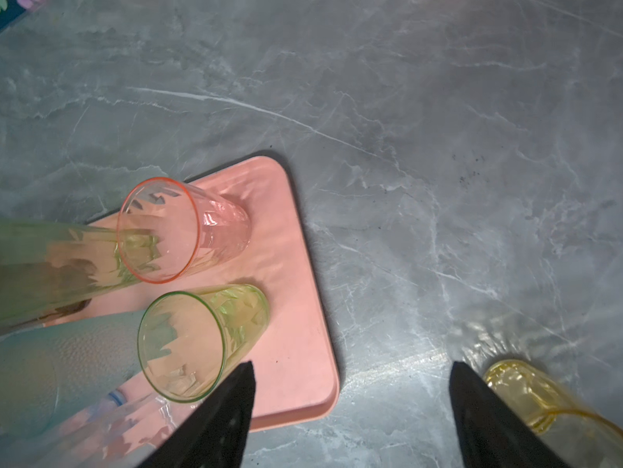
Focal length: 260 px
**Question:** If the image were rotated by four quarter turns, would the pink faceted tumbler at (209, 217) sit on the right or left? Return JSON.
**Answer:** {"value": "left"}

**Question:** To nudge the pink faceted tumbler at (209, 217) with the gripper, which way should the gripper head, right or left, from the camera's view? Return JSON.
**Answer:** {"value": "left"}

